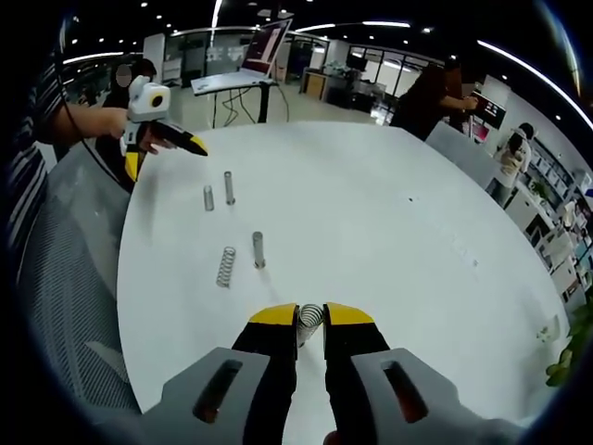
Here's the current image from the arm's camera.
- Would the surface at [451, 312] be more than 0.088 meters from the camera in this shot? True or false?
- true
- Would the surface at [431, 143] be more than 2 meters from the camera in this shot? True or false?
- false
- Would the surface at [416, 315] be more than 0.11 meters from the camera in this shot? True or false?
- true
- Would the surface at [347, 69] be more than 2 meters from the camera in this shot? True or false?
- true
- Would the surface at [244, 290] be more than 0.33 meters from the camera in this shot? True or false?
- false
- Would the surface at [260, 83] be more than 0.8 meters from the camera in this shot? True or false?
- false
